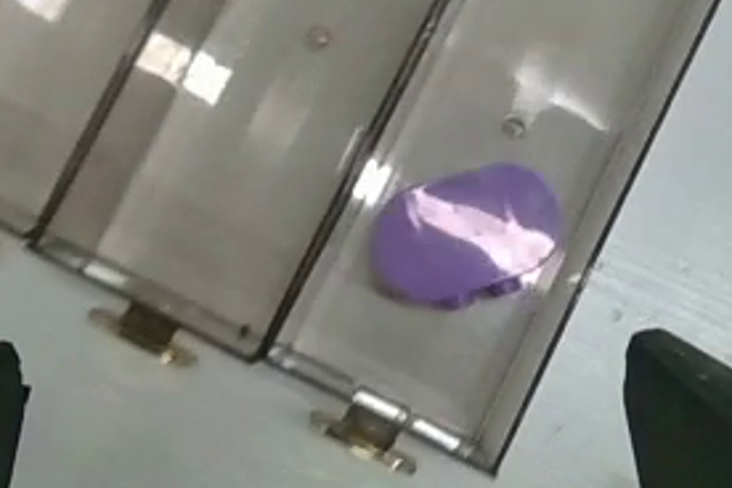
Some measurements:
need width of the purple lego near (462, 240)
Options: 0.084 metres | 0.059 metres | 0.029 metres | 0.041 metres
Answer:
0.041 metres
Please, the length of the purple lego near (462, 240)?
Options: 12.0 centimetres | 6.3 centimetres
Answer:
6.3 centimetres
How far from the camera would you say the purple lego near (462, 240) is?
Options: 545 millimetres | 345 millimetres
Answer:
345 millimetres
